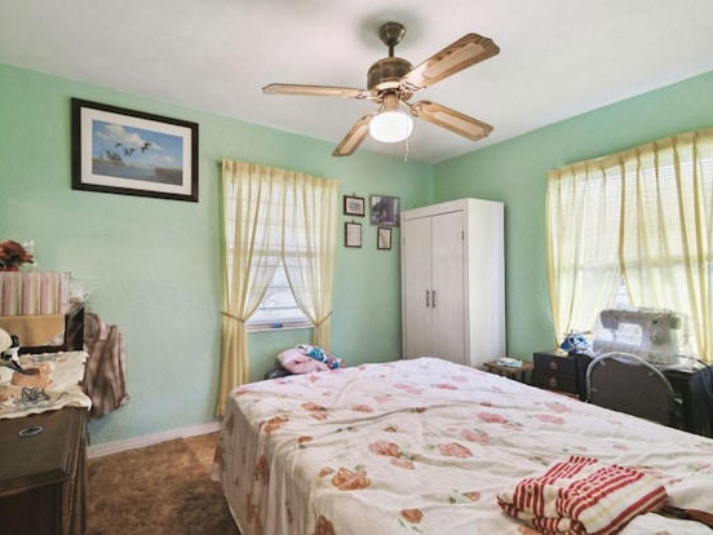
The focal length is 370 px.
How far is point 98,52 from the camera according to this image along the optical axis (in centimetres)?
220

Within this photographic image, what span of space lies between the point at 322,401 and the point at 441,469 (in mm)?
755

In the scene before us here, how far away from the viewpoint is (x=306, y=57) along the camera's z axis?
2.25 m

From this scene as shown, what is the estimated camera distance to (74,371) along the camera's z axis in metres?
1.44

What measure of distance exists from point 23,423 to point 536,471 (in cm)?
153

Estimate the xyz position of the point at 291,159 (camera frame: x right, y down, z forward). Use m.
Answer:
(-0.62, -1.01, 3.46)

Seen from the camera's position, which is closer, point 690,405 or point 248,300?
point 690,405

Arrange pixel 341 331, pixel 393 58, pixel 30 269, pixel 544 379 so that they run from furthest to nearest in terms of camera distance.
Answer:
pixel 341 331 > pixel 544 379 > pixel 30 269 > pixel 393 58

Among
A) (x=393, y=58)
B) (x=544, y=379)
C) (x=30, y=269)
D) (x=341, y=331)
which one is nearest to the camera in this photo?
(x=393, y=58)

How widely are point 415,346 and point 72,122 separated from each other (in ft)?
11.4

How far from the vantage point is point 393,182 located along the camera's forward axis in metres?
4.15

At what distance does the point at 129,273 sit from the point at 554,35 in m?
3.16

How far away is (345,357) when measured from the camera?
3.76 m

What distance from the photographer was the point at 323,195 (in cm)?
355

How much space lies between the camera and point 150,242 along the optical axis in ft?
9.21

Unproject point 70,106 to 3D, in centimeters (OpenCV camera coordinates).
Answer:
(-199, -112, 251)

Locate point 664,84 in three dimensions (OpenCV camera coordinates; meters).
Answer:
(2.11, -1.25, 2.60)

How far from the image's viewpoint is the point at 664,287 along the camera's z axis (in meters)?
2.58

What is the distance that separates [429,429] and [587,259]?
88.9 inches

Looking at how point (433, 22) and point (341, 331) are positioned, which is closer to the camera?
point (433, 22)

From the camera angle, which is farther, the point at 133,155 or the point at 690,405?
the point at 133,155

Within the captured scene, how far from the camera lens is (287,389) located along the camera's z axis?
1996 mm

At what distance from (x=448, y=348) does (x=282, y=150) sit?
243cm
